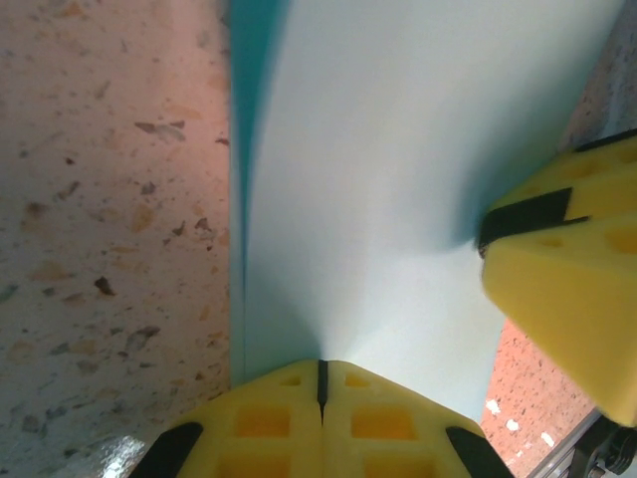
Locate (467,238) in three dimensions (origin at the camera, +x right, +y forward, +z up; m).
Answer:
(0.041, 0.108, 0.000)

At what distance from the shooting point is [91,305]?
0.060 m

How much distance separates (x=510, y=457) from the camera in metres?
0.200

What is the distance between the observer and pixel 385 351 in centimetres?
10.7

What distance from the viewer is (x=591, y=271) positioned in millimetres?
71

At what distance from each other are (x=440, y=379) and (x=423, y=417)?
7.0 cm

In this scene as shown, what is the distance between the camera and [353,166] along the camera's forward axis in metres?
0.078

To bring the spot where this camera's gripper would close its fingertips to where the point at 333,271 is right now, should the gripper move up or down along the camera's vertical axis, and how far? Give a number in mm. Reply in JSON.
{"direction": "up", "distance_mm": 27}

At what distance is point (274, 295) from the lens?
7.9 centimetres

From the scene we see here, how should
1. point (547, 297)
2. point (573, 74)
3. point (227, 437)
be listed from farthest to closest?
point (573, 74) > point (547, 297) > point (227, 437)

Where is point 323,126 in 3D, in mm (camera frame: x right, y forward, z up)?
(1, 71, 20)

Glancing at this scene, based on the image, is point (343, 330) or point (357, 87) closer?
point (357, 87)

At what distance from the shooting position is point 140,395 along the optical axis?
0.233 feet

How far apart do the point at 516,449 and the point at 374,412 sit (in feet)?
0.586

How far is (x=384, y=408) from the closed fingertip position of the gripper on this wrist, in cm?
2.6

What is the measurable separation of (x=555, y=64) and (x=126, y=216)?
108 mm

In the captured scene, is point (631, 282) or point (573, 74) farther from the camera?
point (573, 74)

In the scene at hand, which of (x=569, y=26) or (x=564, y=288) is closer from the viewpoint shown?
(x=564, y=288)

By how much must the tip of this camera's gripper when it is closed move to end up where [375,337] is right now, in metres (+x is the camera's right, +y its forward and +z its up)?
(0.014, 0.009, 0.008)

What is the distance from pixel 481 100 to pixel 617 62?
5.8cm

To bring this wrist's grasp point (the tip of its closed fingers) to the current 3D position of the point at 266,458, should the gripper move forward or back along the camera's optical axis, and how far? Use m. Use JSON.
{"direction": "back", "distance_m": 0.035}

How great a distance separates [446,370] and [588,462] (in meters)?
0.236

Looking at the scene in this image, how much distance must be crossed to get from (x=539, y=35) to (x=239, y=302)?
0.094m

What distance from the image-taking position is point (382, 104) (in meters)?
0.076

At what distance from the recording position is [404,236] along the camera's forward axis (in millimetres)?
93

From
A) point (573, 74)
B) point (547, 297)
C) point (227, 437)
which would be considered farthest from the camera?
point (573, 74)

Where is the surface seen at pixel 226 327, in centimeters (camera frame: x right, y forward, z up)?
(-1.8, 7.5, -1.7)
